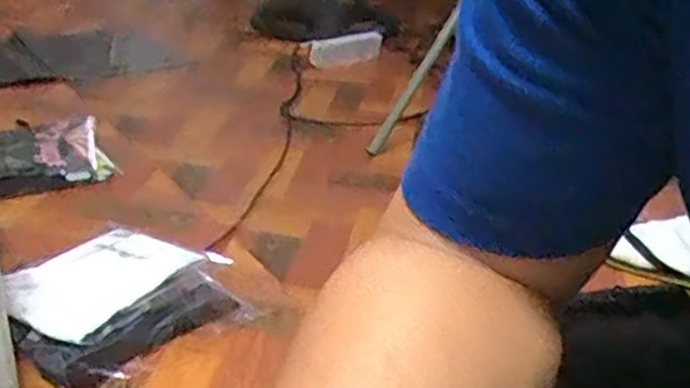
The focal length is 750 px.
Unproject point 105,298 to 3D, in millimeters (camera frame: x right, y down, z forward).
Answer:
(-306, 134, 946)

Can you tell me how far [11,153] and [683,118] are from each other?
1220 mm

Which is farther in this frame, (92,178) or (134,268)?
(92,178)

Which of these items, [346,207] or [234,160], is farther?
[234,160]

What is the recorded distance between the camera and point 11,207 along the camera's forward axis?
3.827ft

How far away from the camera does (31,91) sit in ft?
5.539

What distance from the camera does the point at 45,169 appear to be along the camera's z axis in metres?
1.244

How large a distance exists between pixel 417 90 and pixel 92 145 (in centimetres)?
62.2

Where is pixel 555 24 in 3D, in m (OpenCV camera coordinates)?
(0.069, -0.055, 0.249)

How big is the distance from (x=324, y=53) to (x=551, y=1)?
189.0 centimetres

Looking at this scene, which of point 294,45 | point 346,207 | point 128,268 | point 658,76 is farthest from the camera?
point 294,45

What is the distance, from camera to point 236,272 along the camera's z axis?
1.024 metres

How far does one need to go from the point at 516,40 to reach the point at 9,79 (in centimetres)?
160.9

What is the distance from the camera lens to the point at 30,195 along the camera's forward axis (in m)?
1.195

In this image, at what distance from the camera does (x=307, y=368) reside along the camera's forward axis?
27.1 cm

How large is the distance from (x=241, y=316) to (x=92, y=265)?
0.680 feet

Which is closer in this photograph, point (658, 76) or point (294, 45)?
point (658, 76)

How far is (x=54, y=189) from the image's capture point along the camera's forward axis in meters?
1.231

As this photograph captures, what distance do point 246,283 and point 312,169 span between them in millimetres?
432

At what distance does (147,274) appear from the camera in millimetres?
970

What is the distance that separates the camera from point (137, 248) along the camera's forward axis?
1.005 meters

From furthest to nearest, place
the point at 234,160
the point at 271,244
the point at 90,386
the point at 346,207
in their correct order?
1. the point at 234,160
2. the point at 346,207
3. the point at 271,244
4. the point at 90,386

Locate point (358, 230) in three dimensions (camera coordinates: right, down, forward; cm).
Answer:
(2.1, 5.8, 118.0)
